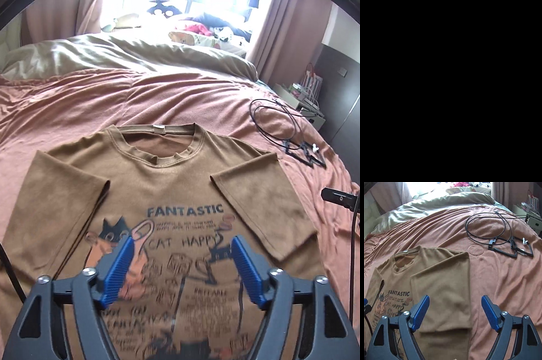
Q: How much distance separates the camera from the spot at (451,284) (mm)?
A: 221 mm
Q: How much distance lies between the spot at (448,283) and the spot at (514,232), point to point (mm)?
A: 359 mm
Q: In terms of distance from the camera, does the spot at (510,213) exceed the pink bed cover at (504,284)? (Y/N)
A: Y
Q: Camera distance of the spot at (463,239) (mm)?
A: 315 mm
